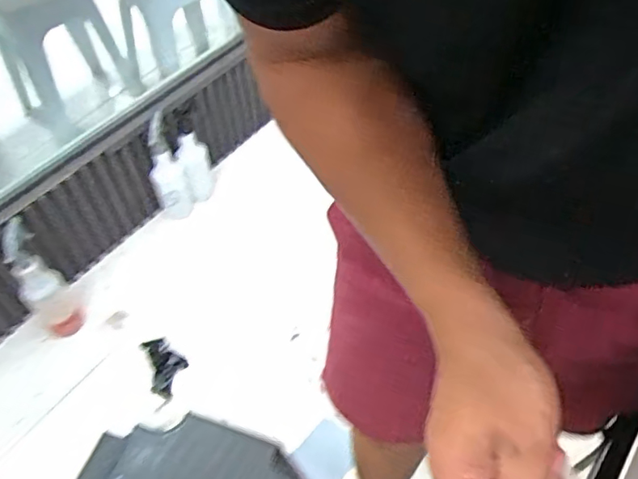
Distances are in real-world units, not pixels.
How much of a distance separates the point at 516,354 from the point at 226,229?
4.782 feet

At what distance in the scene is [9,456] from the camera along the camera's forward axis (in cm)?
111.8

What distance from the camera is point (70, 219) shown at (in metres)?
1.234

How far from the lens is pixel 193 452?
28.65 inches

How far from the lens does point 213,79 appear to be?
144.2cm

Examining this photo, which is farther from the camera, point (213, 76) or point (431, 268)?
point (213, 76)

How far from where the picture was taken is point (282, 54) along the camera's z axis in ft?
1.098

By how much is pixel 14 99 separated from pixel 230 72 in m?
0.942

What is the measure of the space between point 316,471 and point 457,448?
0.897m

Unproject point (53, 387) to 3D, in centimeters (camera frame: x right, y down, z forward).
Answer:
(-60.6, 33.9, 121.3)

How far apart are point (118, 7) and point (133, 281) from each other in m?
0.846

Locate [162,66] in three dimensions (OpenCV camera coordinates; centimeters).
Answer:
(-46.3, -51.2, 158.2)

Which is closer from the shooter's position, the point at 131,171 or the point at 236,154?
the point at 131,171

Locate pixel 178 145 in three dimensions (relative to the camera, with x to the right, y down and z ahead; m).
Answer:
(-0.365, -0.244, 1.385)

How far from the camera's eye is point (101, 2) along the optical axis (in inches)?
60.98

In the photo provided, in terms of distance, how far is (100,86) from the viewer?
1.780 meters

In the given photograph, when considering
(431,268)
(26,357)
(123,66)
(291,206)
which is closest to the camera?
(431,268)

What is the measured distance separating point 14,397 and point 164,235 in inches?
21.73

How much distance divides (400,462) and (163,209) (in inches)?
36.92

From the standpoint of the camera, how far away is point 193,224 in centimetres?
160.6

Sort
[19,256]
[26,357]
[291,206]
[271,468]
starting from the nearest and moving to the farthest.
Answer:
[271,468] < [19,256] < [26,357] < [291,206]

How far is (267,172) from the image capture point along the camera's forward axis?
180.7 centimetres

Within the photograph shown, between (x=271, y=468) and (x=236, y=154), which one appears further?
(x=236, y=154)
